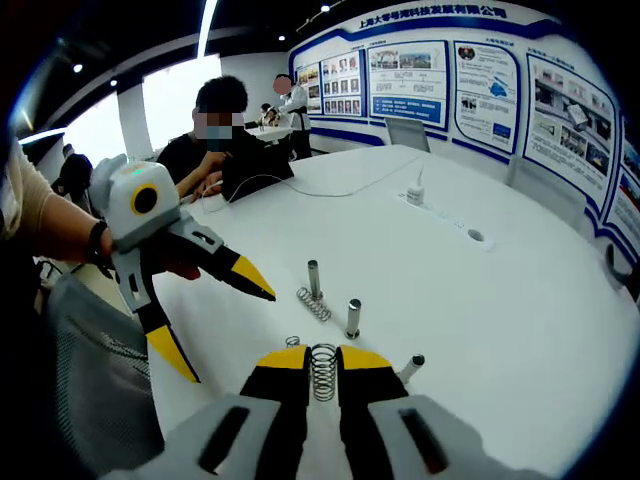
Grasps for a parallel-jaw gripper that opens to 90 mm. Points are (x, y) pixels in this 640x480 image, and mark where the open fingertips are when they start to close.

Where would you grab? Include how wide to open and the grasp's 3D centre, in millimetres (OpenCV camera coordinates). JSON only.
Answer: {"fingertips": [[304, 275], [325, 289]], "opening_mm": 35, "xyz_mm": [-12, 42, 253]}

